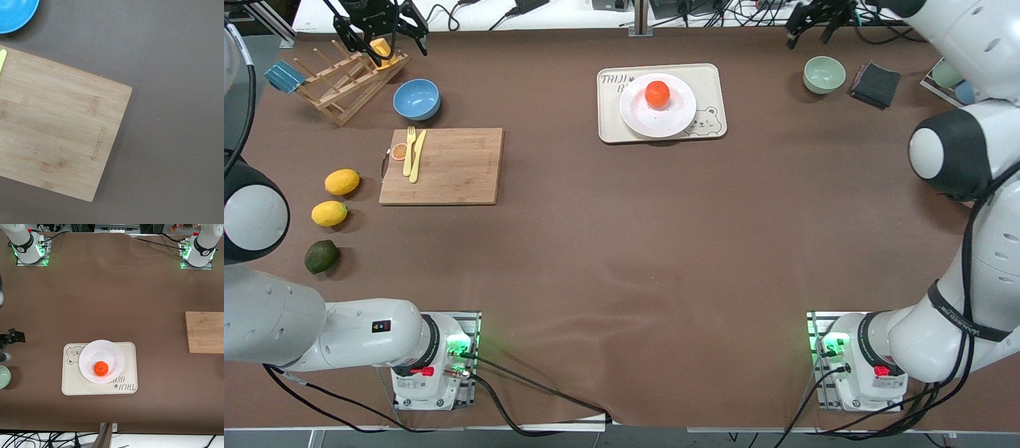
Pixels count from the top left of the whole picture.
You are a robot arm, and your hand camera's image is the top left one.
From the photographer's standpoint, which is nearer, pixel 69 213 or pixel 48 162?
pixel 48 162

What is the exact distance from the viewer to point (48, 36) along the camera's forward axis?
1.613ft

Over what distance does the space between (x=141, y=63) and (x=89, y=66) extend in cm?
9.4

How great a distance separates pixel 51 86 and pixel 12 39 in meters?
0.110

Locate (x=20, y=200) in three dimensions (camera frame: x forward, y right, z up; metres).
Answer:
(0.537, -0.187, -0.180)

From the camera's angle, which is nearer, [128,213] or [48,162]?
[48,162]

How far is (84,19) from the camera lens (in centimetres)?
49.4

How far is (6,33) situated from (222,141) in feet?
1.480

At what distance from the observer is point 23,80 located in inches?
19.06

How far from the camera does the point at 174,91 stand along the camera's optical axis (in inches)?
21.03

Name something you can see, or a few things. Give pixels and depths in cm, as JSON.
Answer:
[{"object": "cutting board", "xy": [30, 115], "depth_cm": 49.6}]

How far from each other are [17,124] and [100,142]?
0.158 metres

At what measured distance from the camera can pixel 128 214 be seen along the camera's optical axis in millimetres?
568

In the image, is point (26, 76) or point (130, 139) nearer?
point (26, 76)

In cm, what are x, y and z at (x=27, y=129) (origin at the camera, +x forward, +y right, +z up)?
(50.0, -15.7, -3.2)

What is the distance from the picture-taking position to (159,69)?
524 mm

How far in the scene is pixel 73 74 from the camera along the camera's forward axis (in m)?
0.493

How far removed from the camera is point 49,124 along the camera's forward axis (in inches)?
19.80
